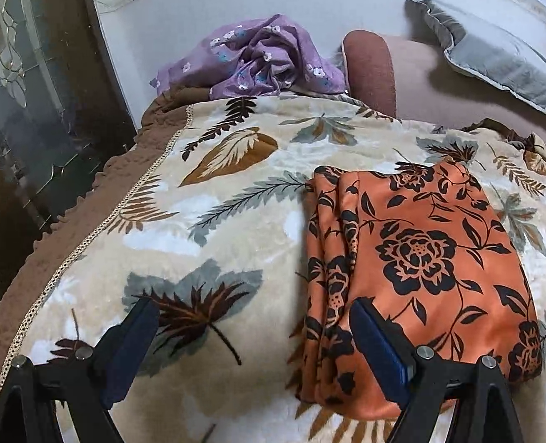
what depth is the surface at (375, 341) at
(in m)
0.085 m
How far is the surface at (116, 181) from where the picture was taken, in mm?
415 mm
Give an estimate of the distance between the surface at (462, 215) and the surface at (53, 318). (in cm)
47.7 cm
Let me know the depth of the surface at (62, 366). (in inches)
2.0 in
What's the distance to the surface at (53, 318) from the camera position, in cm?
20.4 cm
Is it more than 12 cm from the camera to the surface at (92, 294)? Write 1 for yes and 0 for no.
1
